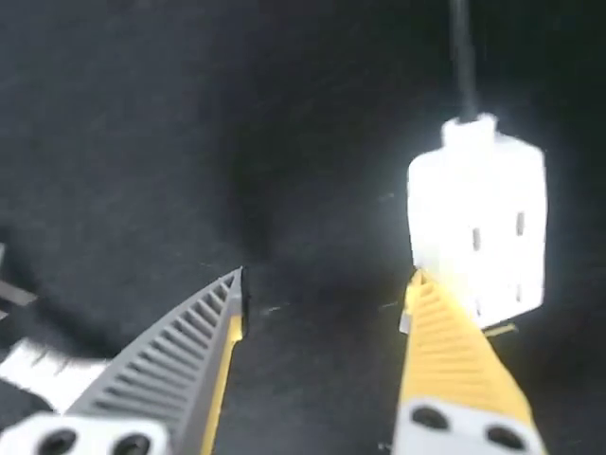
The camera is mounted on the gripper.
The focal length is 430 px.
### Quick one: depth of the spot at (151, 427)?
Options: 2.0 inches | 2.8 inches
2.8 inches

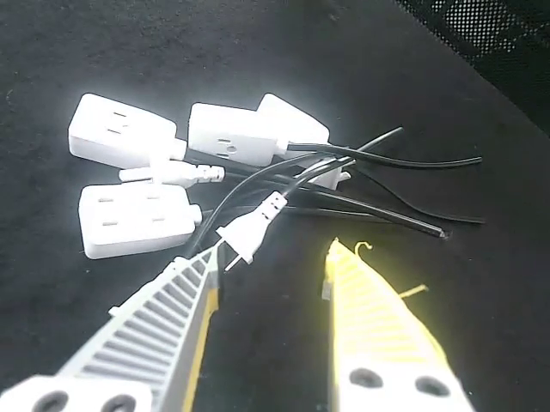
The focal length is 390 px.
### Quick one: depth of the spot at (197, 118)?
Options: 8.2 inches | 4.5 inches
8.2 inches

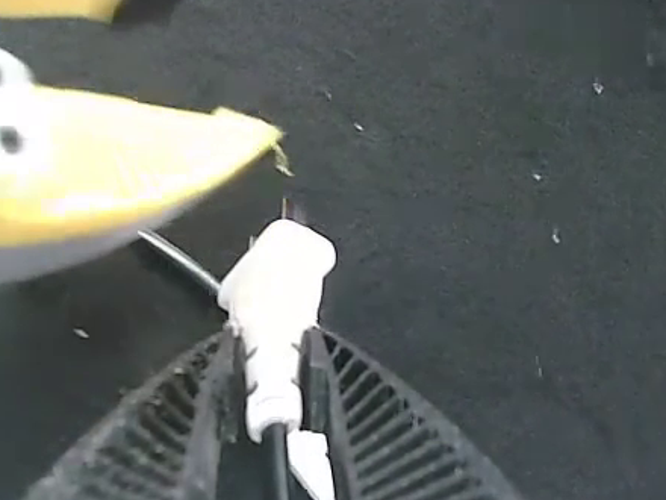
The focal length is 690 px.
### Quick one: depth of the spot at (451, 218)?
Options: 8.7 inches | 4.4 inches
8.7 inches

